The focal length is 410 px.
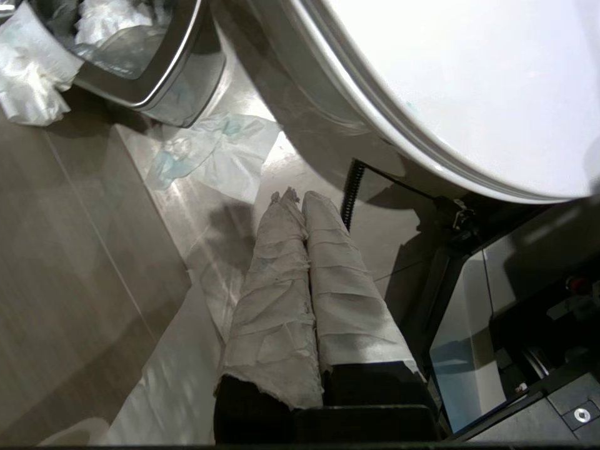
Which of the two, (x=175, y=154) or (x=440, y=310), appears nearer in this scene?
(x=440, y=310)

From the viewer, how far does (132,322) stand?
478 millimetres

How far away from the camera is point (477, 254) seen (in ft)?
1.845

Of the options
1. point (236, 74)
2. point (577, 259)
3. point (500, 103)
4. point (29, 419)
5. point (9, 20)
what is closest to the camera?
point (29, 419)

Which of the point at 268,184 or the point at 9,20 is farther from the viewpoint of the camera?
the point at 268,184

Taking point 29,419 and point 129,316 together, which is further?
point 129,316

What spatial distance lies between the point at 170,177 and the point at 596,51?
63.6 cm

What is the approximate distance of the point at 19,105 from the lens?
1.384 ft

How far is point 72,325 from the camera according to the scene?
36.7 centimetres

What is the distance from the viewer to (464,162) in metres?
0.347

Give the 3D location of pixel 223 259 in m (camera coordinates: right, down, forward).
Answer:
(-0.153, 0.069, 0.799)

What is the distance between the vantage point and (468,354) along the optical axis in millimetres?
593

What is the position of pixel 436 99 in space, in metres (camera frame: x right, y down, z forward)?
(0.106, -0.098, 0.332)

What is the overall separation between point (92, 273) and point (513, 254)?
0.532m

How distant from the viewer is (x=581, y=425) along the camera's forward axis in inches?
14.97

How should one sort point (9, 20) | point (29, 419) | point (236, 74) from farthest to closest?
1. point (236, 74)
2. point (9, 20)
3. point (29, 419)

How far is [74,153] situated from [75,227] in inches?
5.37

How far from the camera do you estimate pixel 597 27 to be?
334 millimetres

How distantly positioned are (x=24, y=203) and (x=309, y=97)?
20.62 inches

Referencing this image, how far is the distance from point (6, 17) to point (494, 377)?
0.775m

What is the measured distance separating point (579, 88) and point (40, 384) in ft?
1.577

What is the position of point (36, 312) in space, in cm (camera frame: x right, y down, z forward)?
(-22.8, 7.5, 33.0)

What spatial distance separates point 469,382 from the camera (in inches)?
23.52
